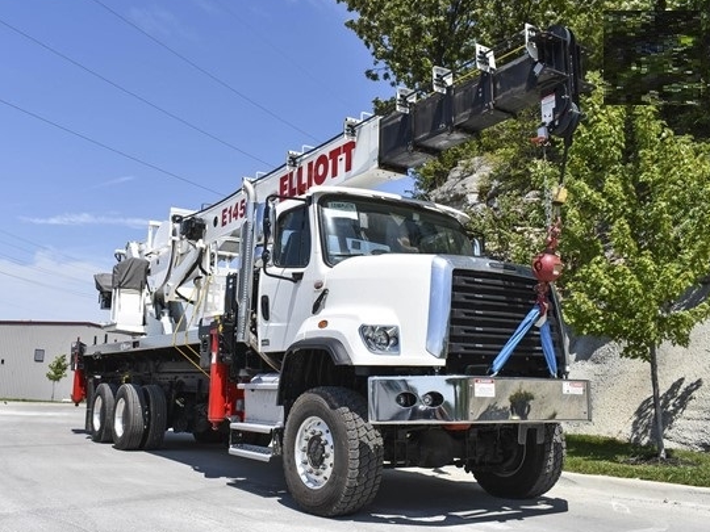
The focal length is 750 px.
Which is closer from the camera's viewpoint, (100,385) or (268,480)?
(268,480)

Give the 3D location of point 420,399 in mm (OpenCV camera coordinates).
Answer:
(521, 1076, 6021)

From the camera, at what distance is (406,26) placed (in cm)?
2510

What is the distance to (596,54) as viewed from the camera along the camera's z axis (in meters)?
17.4

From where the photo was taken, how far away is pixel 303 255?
24.8ft

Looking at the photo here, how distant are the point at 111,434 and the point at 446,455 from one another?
798 centimetres

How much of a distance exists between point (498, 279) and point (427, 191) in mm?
15942

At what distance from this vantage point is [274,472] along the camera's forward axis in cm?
971

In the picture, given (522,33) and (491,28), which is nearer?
(522,33)

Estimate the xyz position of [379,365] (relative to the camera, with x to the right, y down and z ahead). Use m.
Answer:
(0.21, 0.85, 6.37)

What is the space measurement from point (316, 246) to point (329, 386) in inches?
55.7

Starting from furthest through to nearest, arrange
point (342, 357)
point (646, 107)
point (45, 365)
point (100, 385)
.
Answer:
point (45, 365), point (100, 385), point (646, 107), point (342, 357)

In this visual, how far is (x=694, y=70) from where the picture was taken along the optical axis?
16.4m

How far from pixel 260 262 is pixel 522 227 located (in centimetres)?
830

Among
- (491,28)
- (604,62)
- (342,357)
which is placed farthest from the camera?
(491,28)

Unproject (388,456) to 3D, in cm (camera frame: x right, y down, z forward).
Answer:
(30, 174, 685)

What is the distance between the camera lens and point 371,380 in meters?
6.16

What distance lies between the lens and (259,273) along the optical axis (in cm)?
835

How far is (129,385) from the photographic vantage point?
12.0 m

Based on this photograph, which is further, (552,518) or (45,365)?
(45,365)

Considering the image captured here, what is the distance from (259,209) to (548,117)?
10.9ft

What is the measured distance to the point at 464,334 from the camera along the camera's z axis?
21.3 ft

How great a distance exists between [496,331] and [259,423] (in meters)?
2.74
